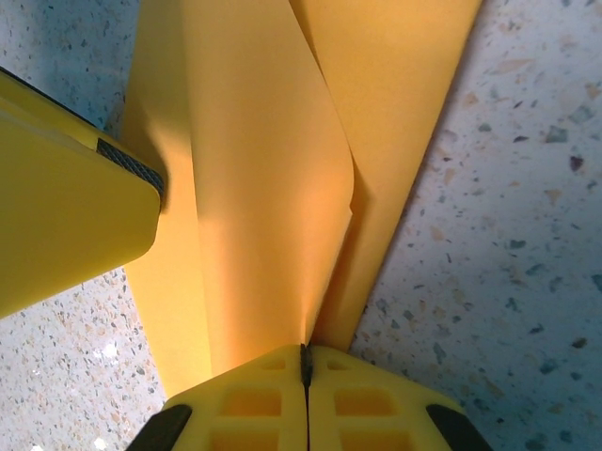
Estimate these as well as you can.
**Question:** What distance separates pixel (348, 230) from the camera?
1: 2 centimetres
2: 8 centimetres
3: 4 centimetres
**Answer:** 2

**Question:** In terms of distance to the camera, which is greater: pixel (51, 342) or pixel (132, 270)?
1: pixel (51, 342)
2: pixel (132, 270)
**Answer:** 1

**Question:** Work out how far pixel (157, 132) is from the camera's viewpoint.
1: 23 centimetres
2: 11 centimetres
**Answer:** 2

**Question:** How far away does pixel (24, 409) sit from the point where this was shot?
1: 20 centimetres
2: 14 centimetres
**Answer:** 1

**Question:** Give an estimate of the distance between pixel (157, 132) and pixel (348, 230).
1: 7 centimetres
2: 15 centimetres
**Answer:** 1

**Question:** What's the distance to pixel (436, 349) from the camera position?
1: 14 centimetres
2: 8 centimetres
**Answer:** 2

